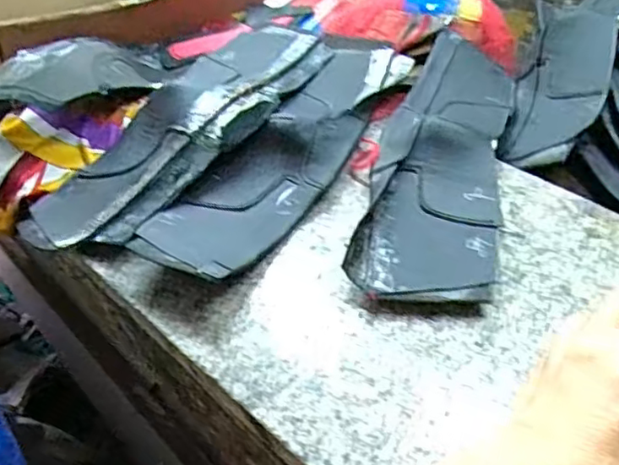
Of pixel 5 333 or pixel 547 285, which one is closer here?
pixel 547 285

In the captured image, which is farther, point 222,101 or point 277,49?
point 277,49

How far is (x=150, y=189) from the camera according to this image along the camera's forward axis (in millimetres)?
435

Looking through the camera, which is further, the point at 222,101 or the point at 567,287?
the point at 222,101

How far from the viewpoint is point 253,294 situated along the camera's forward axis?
0.388m

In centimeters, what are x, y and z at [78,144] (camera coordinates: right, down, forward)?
(-18.1, -6.9, 49.8)

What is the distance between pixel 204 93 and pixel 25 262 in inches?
33.99

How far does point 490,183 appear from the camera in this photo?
1.461 feet

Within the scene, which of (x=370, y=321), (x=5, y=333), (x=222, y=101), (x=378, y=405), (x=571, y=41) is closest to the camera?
(x=378, y=405)

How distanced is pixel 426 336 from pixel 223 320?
0.116m

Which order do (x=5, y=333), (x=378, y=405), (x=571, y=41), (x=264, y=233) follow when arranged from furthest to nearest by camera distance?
(x=5, y=333), (x=571, y=41), (x=264, y=233), (x=378, y=405)

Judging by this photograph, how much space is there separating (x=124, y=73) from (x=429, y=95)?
25.2 cm

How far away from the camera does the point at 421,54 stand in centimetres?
57.3

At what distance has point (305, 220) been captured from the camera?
1.416 ft

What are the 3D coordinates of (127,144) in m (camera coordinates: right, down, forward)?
(-0.138, -0.067, 0.485)

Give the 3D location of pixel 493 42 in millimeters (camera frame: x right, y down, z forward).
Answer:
(171, -176, 604)

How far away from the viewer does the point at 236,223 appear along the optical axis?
424 mm

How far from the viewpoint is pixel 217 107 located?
18.73 inches

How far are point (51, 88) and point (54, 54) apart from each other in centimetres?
3.3

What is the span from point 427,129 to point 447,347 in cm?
17.9

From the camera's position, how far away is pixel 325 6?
2.129ft

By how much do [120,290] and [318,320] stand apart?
0.409 ft

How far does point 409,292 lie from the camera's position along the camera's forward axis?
369 mm
